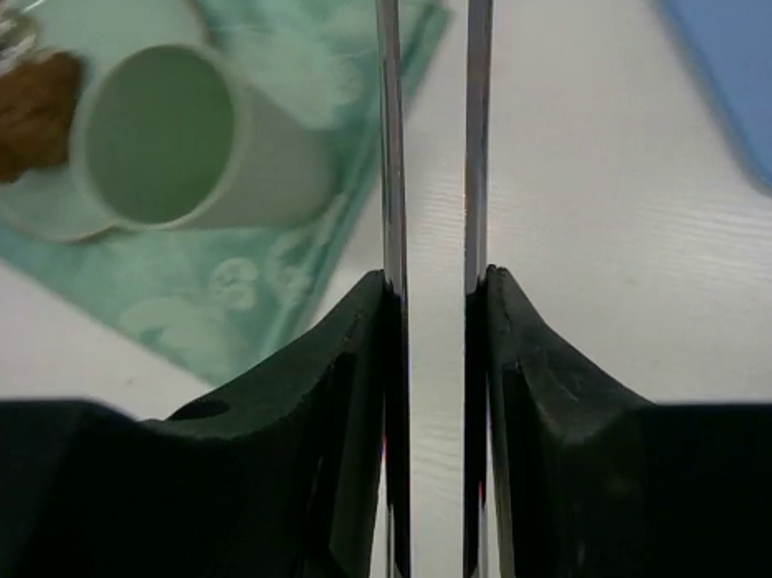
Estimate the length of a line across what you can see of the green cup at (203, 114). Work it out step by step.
Actual span ≈ 7.8 cm
Edges: (203, 47), (203, 227)
Apparent span = 227 - 47 = 180 px
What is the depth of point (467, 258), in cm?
36.1
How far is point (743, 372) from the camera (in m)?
0.33
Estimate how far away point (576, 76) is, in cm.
36.8
